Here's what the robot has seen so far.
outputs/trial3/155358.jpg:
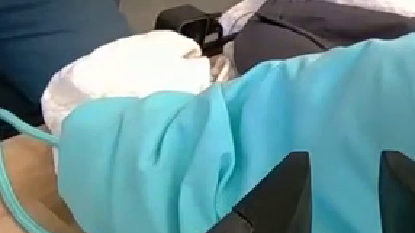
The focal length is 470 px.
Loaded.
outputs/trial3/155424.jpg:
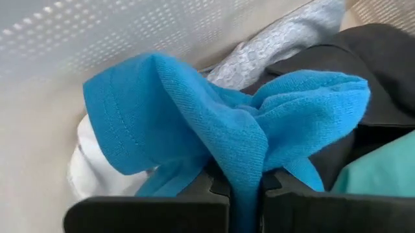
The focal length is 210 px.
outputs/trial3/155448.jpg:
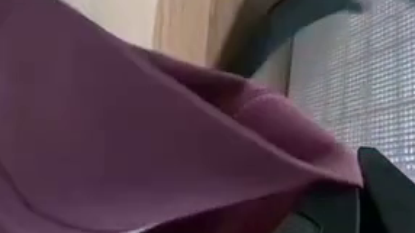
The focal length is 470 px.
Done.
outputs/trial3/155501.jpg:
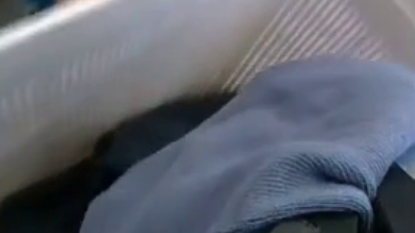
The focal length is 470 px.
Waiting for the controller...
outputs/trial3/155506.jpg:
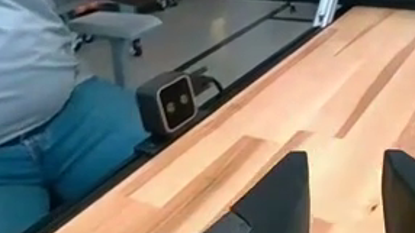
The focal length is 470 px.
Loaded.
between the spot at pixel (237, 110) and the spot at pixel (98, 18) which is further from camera The spot at pixel (98, 18)
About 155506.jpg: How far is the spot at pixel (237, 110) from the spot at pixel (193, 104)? ~46 mm
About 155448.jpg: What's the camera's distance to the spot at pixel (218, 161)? ~110 mm
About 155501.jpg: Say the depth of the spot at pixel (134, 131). ~238 mm
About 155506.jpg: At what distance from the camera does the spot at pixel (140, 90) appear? ~429 mm
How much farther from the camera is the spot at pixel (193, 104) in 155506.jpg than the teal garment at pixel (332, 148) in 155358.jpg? 264 mm
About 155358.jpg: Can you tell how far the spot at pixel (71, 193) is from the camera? ~272 mm
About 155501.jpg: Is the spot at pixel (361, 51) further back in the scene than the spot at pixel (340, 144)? Yes
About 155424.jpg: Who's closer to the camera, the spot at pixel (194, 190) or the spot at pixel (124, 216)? The spot at pixel (124, 216)
